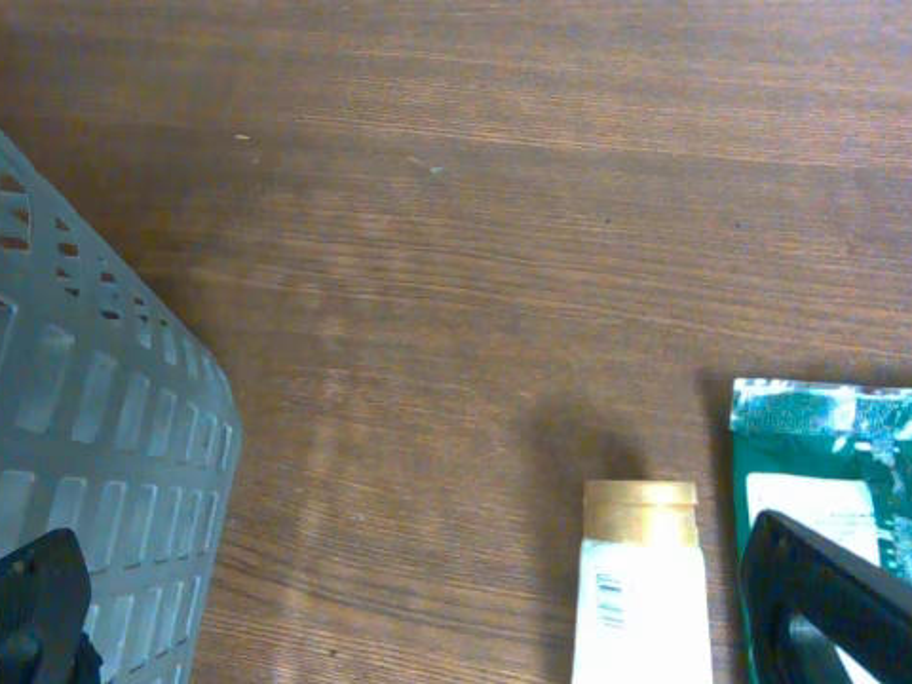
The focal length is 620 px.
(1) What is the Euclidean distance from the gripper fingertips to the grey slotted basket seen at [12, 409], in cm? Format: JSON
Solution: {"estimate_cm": 10.7}
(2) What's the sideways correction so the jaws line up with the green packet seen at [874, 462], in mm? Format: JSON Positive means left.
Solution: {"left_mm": -216}
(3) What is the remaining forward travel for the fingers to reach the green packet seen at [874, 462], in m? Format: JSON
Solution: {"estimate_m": 0.156}
